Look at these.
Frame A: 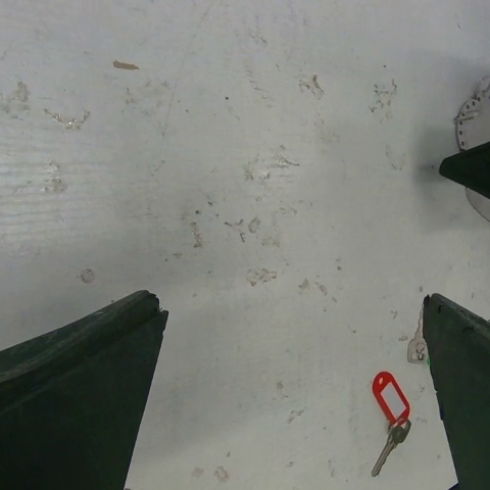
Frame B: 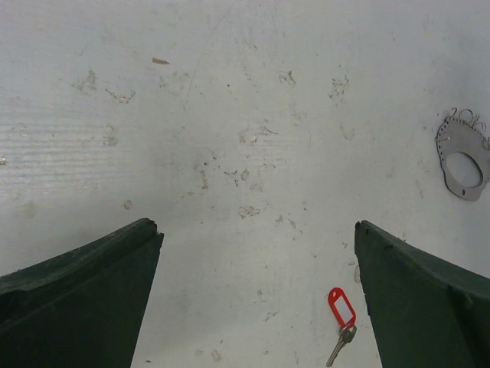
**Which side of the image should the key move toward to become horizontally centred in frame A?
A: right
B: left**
B: left

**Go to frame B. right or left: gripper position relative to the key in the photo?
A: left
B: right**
A: left

